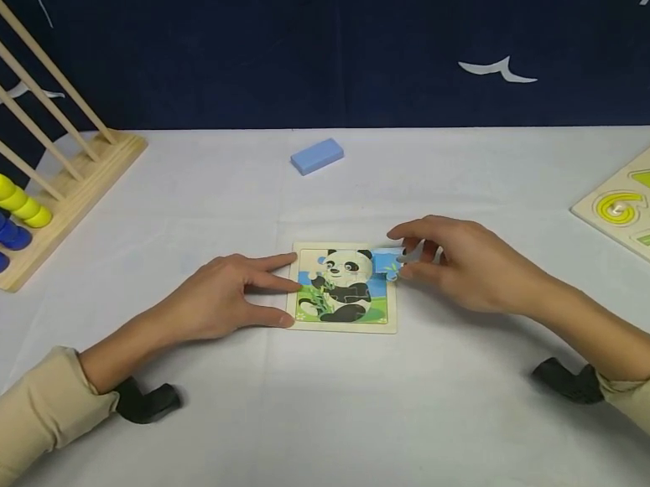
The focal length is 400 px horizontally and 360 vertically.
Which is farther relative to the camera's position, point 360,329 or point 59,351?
point 360,329

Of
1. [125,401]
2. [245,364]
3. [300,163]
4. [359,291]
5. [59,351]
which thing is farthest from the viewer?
[300,163]

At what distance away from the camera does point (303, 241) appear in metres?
0.44

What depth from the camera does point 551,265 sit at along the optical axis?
0.42 meters

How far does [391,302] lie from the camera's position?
40.1 centimetres

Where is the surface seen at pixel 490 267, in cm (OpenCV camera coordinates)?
(12.1, 2.0, 30.2)

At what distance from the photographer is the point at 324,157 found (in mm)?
500

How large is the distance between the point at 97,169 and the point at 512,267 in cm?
48.7

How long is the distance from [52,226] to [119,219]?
0.08m

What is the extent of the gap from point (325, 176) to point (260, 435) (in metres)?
0.32

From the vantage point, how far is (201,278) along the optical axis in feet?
1.13

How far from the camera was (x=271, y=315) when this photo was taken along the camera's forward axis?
371mm

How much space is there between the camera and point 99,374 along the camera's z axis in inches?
10.93

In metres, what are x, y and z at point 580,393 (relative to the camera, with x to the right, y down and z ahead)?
(0.196, 0.128, 0.315)

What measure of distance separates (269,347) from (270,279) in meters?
0.07

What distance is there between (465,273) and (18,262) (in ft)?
1.53

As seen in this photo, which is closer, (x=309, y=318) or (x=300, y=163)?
(x=309, y=318)

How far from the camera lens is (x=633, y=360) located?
0.862ft

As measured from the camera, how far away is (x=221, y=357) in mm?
374

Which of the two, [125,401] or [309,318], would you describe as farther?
[309,318]

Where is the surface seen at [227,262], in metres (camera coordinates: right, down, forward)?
(-0.088, 0.019, 0.356)

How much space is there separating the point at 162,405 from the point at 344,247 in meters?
0.24

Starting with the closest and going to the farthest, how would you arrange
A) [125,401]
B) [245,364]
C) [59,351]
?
[59,351] < [125,401] < [245,364]
